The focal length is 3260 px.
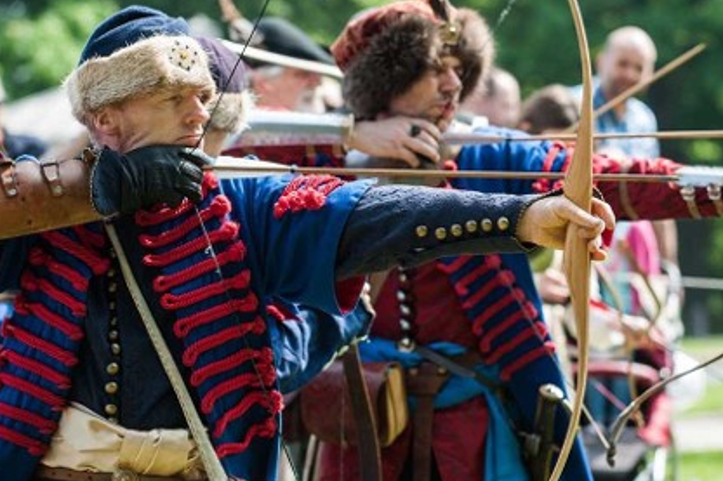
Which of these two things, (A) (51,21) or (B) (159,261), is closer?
(B) (159,261)

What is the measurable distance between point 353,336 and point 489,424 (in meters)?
1.04

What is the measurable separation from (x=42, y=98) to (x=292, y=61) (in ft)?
60.7

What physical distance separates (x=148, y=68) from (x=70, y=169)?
0.87 feet

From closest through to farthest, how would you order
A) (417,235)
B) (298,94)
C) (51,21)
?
(417,235) < (298,94) < (51,21)

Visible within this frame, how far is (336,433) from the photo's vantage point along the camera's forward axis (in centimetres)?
818

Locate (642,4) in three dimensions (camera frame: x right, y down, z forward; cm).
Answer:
(448, -377, 5184)

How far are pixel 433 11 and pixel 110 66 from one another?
2.34 m

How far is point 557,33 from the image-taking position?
161ft

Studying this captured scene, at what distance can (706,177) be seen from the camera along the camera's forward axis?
7.49 metres

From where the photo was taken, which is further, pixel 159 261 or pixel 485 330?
pixel 485 330

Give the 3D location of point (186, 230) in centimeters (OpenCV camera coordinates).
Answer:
(-33, -2, 616)

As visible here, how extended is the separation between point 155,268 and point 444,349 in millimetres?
2211

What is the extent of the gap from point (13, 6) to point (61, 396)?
38290 millimetres

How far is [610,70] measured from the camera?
13.8 meters

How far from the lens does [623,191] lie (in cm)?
782

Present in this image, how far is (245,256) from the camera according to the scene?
6.20 meters

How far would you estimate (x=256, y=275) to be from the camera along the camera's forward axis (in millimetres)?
6232

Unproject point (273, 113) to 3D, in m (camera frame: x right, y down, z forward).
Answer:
(-0.22, -0.32, 8.21)

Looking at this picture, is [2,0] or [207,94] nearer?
[207,94]

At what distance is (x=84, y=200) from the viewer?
19.4ft

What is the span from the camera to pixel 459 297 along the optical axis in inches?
322

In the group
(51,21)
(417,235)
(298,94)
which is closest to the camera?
(417,235)
